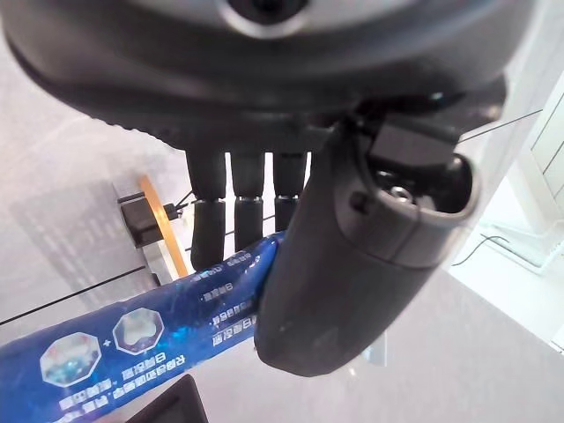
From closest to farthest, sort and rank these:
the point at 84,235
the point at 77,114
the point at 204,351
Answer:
the point at 204,351 < the point at 77,114 < the point at 84,235

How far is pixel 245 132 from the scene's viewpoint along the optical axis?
62 mm

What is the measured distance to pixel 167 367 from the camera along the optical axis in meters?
0.083

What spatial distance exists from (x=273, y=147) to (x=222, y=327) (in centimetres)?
6.2

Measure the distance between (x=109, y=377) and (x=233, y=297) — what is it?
0.040 metres

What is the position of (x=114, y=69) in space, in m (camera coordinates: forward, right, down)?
(0.045, -0.029, -0.025)

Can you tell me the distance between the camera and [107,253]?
16.80 inches

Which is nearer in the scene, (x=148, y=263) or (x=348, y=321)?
(x=348, y=321)

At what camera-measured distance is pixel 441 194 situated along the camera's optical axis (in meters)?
0.060

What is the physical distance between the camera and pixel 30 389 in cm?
6.6

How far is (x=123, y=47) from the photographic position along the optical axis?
0.042 meters

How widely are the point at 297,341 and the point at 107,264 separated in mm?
467

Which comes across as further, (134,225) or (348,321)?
(134,225)

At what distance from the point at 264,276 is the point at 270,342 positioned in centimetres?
2.4

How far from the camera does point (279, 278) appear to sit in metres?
0.076

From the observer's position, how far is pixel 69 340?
7.3 centimetres

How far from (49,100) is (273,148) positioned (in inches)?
14.00

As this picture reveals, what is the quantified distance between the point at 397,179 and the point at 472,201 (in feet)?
0.055

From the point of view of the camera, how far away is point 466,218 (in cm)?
5.6

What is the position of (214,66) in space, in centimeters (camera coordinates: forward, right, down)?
(4.4, -1.1, -2.5)

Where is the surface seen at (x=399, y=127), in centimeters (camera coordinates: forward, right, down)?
(5.2, 2.2, -1.8)

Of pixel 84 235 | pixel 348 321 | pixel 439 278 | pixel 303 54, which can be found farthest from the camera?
pixel 439 278

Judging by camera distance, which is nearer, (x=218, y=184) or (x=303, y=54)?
(x=303, y=54)
